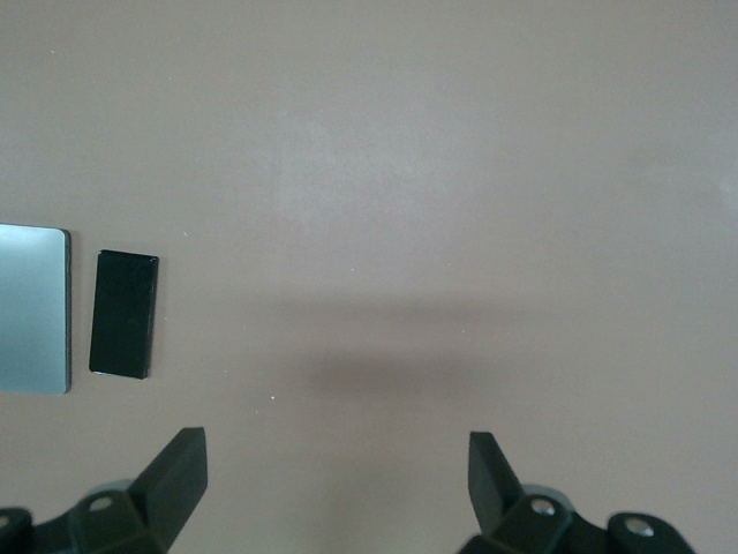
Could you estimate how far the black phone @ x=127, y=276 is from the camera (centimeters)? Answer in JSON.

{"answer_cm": 54.9}

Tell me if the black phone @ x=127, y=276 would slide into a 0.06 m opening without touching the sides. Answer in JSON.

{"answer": false}

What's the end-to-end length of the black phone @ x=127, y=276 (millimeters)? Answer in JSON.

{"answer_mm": 155}

